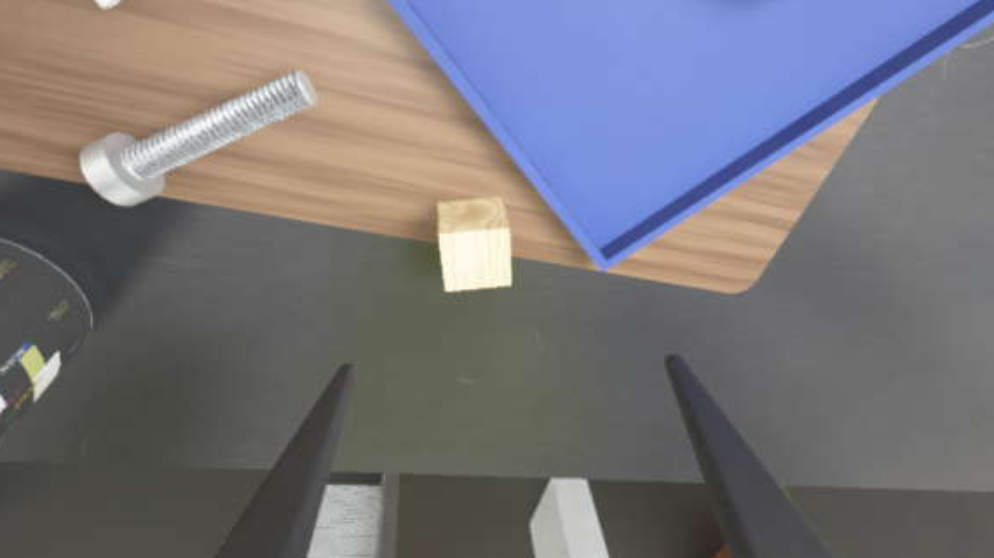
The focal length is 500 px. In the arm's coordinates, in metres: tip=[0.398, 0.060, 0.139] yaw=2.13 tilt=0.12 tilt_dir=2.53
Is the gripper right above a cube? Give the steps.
Cube: at (475, 243)
Where the gripper would land: (486, 237)
Error right in the picture ~ -0.004 m
Error up in the picture ~ -0.002 m
Picture right, in the arm's axes = (cos(yaw), sin(yaw)) = (cos(2.13), sin(2.13)) = (-0.531, 0.848)
Picture up, in the arm's axes = (-sin(yaw), cos(yaw)) = (-0.848, -0.531)
Move = error right * picture right + error up * picture up = -0.004 * (-0.531, 0.848) + (-0.002) * (-0.848, -0.531) = (0.004, -0.002) m
Goal = tip + move = (0.398, 0.060) + (0.004, -0.002) = (0.402, 0.058) m
Length of the move = sqrt(0.004**2 + (-0.002)**2) = 0.004 m
Lined up (within 0.02 m)? 0.004 < 0.02, so yes
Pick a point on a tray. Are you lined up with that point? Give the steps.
Tray: at (677, 16)
Where the gripper would land: (486, 237)
Error right in the picture ~ 0.072 m
Error up in the picture ~ 0.067 m
Picture right, in the arm's axes = (cos(yaw), sin(yaw)) = (cos(2.13), sin(2.13)) = (-0.531, 0.848)
Picture up, in the arm's axes = (-sin(yaw), cos(yaw)) = (-0.848, -0.531)
Move = error right * picture right + error up * picture up = 0.072 * (-0.531, 0.848) + 0.067 * (-0.848, -0.531) = (-0.095, 0.025) m
Goal = tip + move = (0.398, 0.060) + (-0.095, 0.025) = (0.303, 0.085) m
Length of the move = sqrt((-0.095)**2 + 0.025**2) = 0.098 m
Lined up (within 0.02 m)? 0.098 >= 0.02, so no
